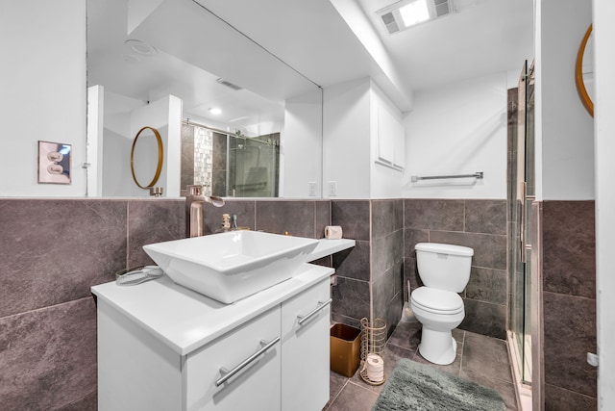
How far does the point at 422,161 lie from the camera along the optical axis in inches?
100

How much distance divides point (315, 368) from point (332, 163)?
1449 mm

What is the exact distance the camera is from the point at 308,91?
6.83ft

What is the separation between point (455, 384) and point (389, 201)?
4.41 ft

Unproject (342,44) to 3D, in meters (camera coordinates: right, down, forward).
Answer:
(0.21, -0.97, 1.54)

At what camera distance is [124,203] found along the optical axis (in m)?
0.98

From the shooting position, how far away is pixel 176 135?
120cm

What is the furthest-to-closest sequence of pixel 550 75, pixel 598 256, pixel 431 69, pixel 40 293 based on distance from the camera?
pixel 431 69 → pixel 550 75 → pixel 40 293 → pixel 598 256

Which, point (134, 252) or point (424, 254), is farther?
point (424, 254)

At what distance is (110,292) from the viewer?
846 mm

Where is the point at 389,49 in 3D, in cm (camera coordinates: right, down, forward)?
(62, -117, 191)

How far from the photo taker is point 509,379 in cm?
169

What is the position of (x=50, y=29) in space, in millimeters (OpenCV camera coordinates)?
(-837, -572, 830)

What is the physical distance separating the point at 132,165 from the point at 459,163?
2524 mm

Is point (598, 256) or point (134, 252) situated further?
point (134, 252)

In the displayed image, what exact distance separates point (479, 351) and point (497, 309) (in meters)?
0.44

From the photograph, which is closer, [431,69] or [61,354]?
[61,354]

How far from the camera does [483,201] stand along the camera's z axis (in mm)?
2254

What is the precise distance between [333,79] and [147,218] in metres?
1.65

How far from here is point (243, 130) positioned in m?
1.54

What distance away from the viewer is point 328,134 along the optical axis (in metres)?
2.11

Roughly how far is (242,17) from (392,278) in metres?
2.20

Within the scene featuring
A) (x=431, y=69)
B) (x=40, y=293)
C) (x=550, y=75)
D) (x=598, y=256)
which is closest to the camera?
(x=598, y=256)
